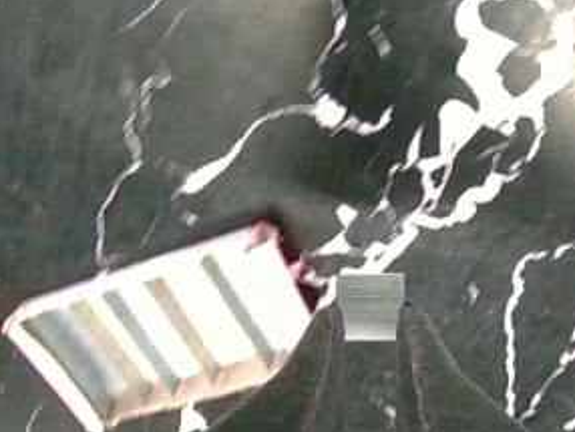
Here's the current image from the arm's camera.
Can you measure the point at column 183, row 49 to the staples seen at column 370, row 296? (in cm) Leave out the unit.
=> 6.5
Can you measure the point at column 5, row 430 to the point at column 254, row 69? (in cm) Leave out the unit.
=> 14.1
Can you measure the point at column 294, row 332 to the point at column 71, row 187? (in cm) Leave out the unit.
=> 6.4
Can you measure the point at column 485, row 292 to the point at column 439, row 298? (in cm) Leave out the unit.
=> 1.1
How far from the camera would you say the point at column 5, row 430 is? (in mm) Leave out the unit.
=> 240
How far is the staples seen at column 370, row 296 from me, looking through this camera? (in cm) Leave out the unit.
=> 14.7
